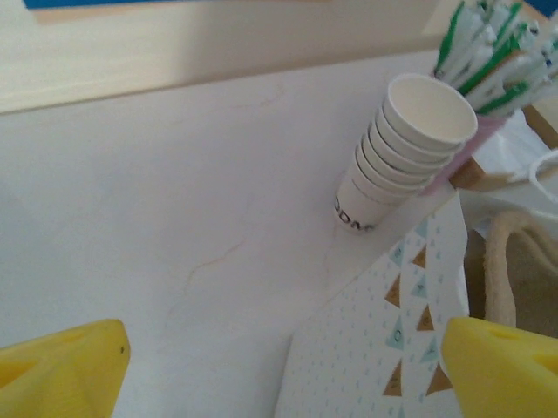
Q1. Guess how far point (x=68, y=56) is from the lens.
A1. Depth: 0.421 metres.

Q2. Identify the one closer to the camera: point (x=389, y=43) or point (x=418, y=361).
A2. Point (x=418, y=361), I think.

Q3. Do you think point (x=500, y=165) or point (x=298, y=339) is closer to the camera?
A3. Going with point (x=298, y=339).

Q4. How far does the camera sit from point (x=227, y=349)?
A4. I'd estimate 0.345 metres.

